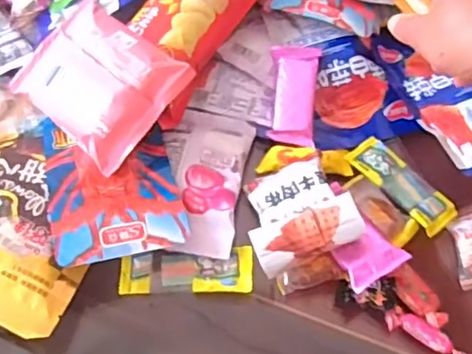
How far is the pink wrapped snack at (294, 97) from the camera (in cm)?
51.7
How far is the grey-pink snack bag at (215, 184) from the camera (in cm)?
48.1
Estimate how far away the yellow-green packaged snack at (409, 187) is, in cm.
48.6
